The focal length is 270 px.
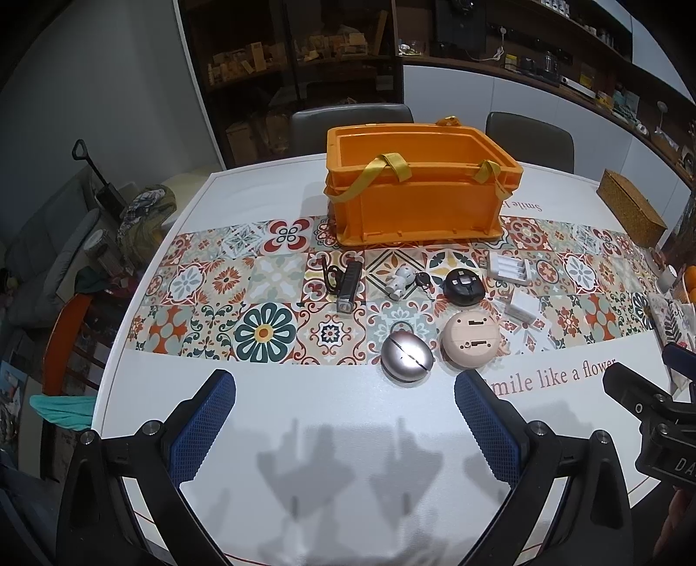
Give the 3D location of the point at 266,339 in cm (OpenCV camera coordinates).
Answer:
(-10.5, 5.8, 34.6)

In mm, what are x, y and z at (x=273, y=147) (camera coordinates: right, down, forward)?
(-358, -743, 1156)

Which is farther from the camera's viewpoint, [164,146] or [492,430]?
[164,146]

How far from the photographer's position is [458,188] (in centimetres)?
33.4

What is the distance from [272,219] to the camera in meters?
0.505

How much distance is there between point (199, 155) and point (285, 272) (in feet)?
4.880

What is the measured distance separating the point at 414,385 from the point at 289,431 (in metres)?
0.154

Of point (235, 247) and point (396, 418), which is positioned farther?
point (235, 247)

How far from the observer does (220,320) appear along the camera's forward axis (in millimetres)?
372

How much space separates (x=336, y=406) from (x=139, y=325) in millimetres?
381

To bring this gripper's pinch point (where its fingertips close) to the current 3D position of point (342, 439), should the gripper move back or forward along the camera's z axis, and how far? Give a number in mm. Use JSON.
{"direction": "forward", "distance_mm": 134}

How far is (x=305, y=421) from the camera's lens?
279 mm

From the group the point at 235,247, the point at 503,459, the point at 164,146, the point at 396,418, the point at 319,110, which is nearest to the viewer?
the point at 503,459

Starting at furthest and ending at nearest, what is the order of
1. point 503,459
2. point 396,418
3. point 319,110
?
1. point 319,110
2. point 396,418
3. point 503,459

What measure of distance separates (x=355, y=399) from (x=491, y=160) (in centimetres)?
43.0

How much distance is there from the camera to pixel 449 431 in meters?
0.255

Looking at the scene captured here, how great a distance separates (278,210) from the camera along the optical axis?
0.523 metres

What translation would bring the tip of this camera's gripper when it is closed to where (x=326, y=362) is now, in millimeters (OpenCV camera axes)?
(-22, 46, 190)

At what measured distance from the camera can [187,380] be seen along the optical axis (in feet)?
1.038

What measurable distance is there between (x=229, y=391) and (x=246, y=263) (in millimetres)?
368

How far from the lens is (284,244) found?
1.490 feet

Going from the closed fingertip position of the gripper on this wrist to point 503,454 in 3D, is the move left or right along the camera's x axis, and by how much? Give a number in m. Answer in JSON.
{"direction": "right", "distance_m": 0.051}

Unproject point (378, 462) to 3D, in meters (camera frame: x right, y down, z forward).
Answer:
(0.036, 0.178, 0.245)

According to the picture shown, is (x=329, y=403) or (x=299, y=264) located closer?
(x=329, y=403)

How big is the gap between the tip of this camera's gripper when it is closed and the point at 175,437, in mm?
86

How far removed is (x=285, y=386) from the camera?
306 millimetres

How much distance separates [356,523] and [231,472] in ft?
0.506
